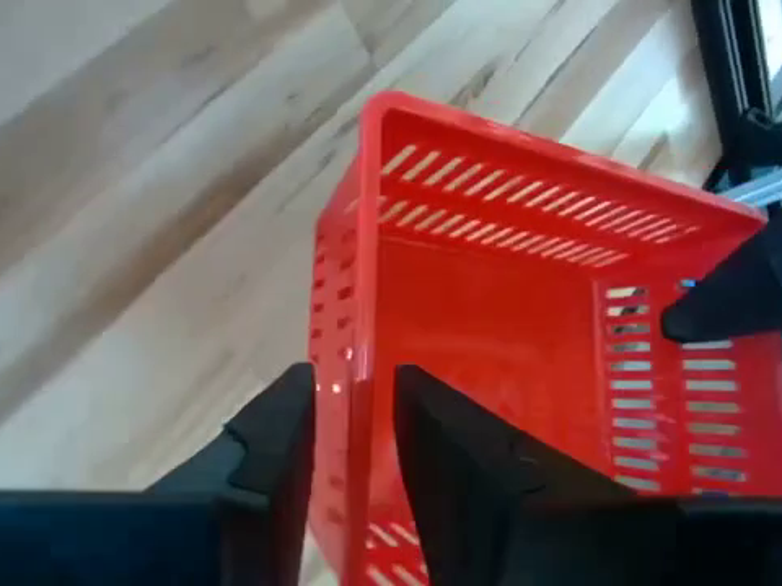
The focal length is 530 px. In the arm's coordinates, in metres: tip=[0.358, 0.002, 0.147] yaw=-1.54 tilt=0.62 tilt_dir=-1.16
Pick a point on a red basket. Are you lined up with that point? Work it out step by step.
Red basket: at (509, 249)
Going straight down, the gripper lands at: (363, 389)
Gap right in the picture: about 0.108 m
Gap up in the picture: about 0.025 m
Picture right, in the arm's axes = (cos(yaw), sin(yaw)) = (cos(-1.54), sin(-1.54)) = (0.031, -1.000)
Picture up, in the arm's axes = (-sin(yaw), cos(yaw)) = (1.000, 0.031)
Move = gap right * picture right + gap up * picture up = 0.108 * (0.031, -1.000) + 0.025 * (1.000, 0.031) = (0.028, -0.107) m
Goal = tip + move = (0.358, 0.002) + (0.028, -0.107) = (0.386, -0.105) m
Length of the move = sqrt(0.028^2 + (-0.107)^2) = 0.111 m
Lined up (within 0.02 m)? 0.111 >= 0.02, so no
